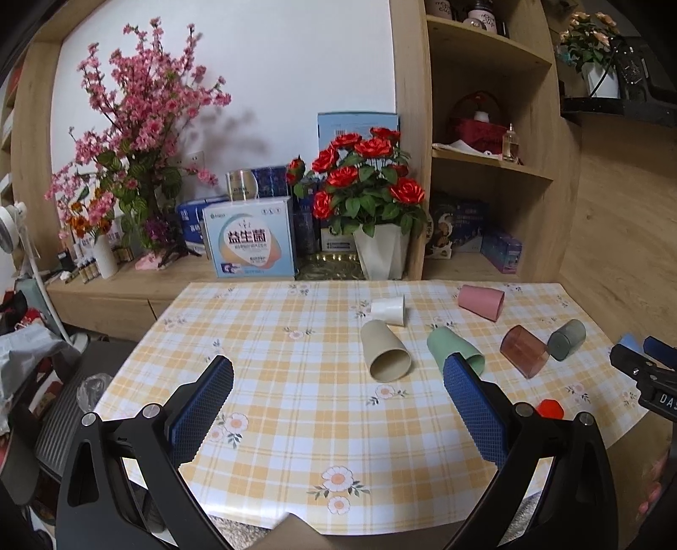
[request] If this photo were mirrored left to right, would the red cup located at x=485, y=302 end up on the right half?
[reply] no
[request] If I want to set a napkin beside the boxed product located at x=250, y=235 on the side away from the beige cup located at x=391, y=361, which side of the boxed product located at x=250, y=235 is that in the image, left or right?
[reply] left
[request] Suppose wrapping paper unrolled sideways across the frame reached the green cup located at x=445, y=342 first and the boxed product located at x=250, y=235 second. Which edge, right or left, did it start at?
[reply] right
